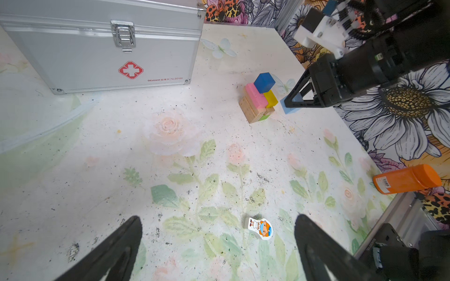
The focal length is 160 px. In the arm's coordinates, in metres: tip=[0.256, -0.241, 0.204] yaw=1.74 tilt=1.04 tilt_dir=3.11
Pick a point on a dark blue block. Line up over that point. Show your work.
Dark blue block: at (264, 82)
Going straight down, the gripper lands at: (179, 233)
Error right in the picture: about 0.144 m
Error up in the picture: about 0.268 m
Picture right, in the arm's axes = (cos(yaw), sin(yaw)) = (cos(1.74), sin(1.74)) = (-0.168, 0.986)
Picture up, in the arm's axes = (-sin(yaw), cos(yaw)) = (-0.986, -0.168)
Move = error right * picture right + error up * picture up = 0.144 * (-0.168, 0.986) + 0.268 * (-0.986, -0.168) = (-0.288, 0.097) m
New position = tip + move = (0.256, -0.241) + (-0.288, 0.097) = (-0.032, -0.144) m
Length of the move = sqrt((-0.288)^2 + 0.097^2) = 0.304 m
Lined up before moving (within 0.02 m)? 0.304 >= 0.02, so no
